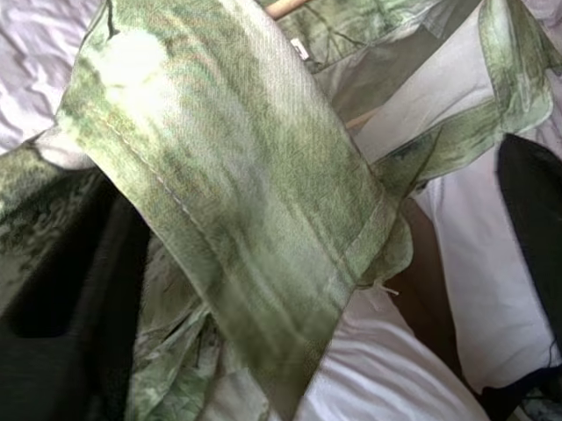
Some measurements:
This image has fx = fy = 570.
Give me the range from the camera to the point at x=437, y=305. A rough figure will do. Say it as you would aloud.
five feet
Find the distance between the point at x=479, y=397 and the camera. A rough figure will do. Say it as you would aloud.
five feet
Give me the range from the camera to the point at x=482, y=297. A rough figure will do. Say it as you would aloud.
four feet
